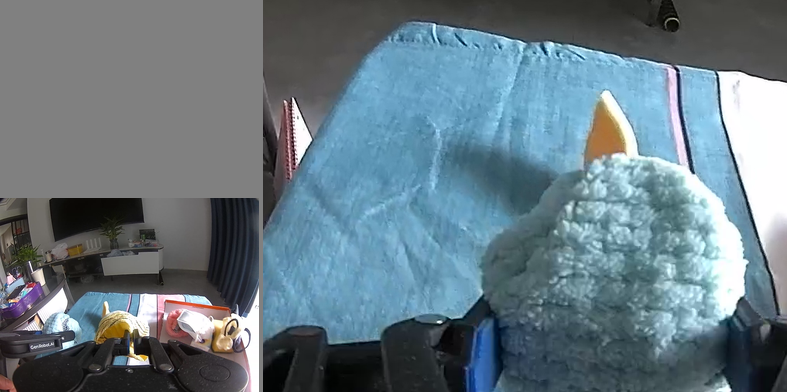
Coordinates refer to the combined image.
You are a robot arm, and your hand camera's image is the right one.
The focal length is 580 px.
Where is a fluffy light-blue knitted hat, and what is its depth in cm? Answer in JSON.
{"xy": [615, 330], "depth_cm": 10.9}
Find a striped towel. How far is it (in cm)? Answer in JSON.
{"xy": [429, 160], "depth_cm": 35.0}
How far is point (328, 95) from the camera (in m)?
1.007
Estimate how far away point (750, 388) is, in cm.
9.7
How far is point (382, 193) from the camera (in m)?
0.320
